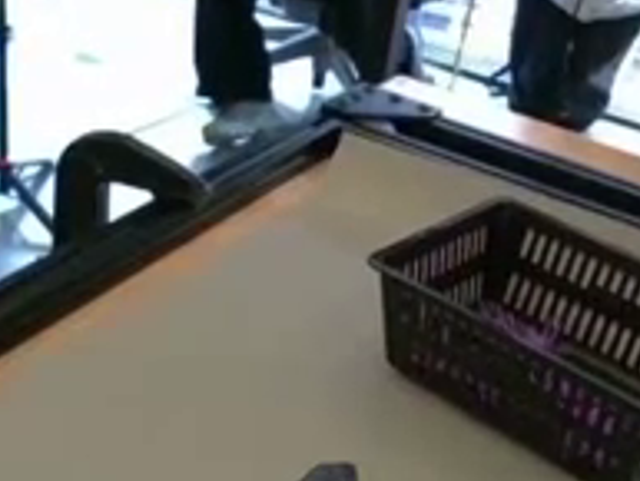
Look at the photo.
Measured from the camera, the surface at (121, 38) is 3367 millimetres away.
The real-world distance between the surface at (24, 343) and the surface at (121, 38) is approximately 3029 millimetres.
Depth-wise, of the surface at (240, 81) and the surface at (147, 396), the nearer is the surface at (147, 396).
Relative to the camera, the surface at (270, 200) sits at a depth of 600 millimetres.
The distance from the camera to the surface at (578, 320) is 500 millimetres.
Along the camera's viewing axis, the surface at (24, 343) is 449 millimetres out.
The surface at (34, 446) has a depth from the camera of 392 millimetres.
